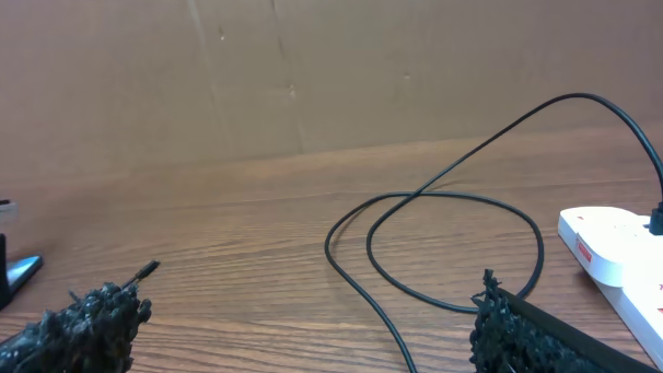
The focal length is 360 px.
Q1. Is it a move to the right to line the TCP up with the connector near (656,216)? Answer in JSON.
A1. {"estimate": true}

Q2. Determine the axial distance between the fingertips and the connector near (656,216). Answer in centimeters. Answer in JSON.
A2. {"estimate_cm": 14.5}

